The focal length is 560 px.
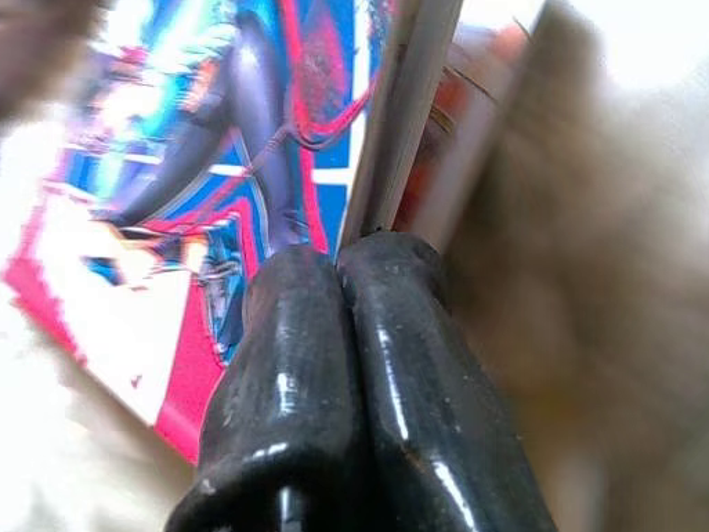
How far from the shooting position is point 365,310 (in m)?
0.071

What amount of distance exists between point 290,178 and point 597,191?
6.5 cm

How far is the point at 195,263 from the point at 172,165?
0.035m

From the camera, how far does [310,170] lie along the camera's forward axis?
11.9 cm

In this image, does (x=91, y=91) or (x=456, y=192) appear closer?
(x=456, y=192)

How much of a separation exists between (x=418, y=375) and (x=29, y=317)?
7.88 inches

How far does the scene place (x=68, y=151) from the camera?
21.8 centimetres

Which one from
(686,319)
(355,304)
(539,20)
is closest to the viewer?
(355,304)

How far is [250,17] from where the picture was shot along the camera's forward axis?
14.2 centimetres

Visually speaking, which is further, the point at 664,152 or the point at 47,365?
the point at 47,365

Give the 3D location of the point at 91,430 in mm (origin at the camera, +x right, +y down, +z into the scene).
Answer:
(-84, 53, 174)

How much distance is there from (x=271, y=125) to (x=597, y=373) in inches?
3.54

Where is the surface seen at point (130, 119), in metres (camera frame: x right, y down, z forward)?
(-0.080, -0.052, 0.193)

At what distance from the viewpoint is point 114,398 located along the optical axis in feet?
0.565

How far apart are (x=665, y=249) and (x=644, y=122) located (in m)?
0.027

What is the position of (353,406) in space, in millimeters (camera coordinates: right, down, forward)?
(0, 15, 59)

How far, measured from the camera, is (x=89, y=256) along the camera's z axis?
0.194 metres

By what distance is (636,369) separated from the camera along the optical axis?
111mm

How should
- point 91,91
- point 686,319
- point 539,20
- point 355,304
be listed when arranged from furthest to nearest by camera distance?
point 91,91 → point 539,20 → point 686,319 → point 355,304

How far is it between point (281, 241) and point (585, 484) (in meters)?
0.080

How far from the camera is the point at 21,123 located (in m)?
0.289

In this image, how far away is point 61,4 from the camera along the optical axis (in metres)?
0.290
